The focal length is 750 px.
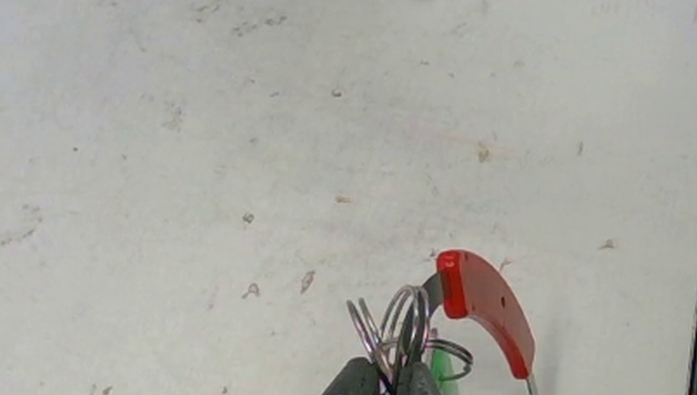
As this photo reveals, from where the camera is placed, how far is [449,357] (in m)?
0.28

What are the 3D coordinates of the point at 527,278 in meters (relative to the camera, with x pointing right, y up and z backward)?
(0.073, -0.032, -0.298)

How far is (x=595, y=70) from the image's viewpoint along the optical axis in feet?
1.15

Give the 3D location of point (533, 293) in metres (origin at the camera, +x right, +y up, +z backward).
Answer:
(0.074, -0.038, -0.293)

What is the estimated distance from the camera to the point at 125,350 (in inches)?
12.47

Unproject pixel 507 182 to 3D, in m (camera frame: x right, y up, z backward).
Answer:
(0.069, 0.006, -0.326)

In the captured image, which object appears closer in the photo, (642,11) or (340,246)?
(340,246)

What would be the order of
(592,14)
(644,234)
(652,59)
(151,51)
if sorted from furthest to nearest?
(151,51), (592,14), (652,59), (644,234)

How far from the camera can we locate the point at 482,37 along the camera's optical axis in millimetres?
376

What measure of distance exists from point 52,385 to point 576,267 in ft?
0.72

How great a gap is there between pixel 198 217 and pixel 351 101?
91mm

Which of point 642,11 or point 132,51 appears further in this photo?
point 132,51

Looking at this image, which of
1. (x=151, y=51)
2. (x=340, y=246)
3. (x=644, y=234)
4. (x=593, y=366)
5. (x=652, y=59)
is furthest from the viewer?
(x=151, y=51)

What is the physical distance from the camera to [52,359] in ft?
1.05

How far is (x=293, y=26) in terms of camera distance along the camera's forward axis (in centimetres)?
40.6

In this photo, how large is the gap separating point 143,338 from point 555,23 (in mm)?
243

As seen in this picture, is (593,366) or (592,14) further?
(592,14)

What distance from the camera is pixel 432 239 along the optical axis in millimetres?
316

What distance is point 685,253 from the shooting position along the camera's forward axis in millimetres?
289

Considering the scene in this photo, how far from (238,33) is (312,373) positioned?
7.82 inches

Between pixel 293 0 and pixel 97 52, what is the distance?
0.11 m

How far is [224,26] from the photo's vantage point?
41.7cm

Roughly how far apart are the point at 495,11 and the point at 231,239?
0.572 feet
